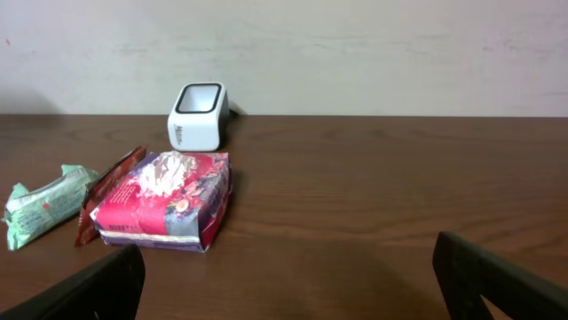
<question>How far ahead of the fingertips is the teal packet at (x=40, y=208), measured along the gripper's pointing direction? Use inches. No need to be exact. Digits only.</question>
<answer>8</answer>
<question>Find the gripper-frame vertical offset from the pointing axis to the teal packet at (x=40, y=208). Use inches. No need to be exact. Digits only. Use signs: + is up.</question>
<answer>-5</answer>
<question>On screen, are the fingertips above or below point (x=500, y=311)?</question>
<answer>above</answer>
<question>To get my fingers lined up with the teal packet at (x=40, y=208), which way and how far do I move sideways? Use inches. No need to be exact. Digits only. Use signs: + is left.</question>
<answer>11</answer>
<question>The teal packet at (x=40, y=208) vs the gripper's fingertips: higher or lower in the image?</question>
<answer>higher</answer>
